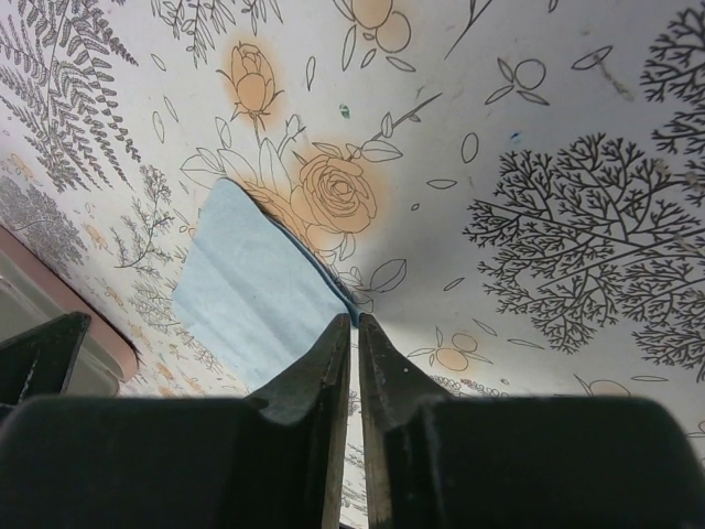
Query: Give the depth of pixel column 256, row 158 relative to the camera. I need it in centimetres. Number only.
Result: 13.9
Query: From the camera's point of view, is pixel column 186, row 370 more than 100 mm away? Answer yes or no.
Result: Yes
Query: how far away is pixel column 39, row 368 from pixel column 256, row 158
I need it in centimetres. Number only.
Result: 27.2
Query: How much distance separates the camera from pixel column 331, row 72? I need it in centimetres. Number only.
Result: 10.6
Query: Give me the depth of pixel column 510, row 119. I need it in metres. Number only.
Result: 0.090
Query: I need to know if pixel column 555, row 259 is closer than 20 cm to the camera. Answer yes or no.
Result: Yes
